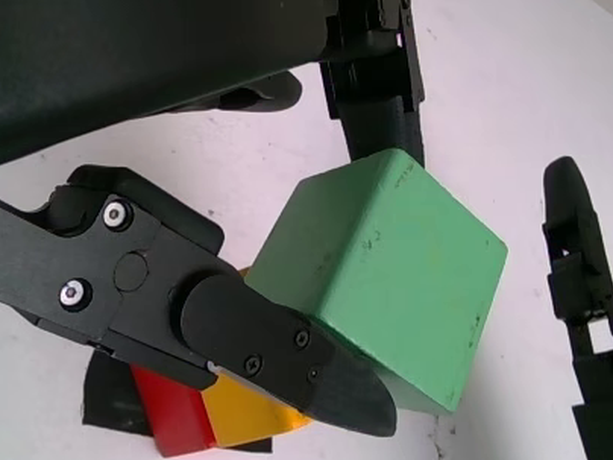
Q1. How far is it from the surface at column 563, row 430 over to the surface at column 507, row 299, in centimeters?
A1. 9

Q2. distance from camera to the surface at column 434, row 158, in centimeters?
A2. 39

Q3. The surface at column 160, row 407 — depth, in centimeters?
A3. 23

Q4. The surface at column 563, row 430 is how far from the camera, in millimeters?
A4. 391

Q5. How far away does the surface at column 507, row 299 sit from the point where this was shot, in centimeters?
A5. 40

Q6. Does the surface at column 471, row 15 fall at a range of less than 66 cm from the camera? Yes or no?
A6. Yes

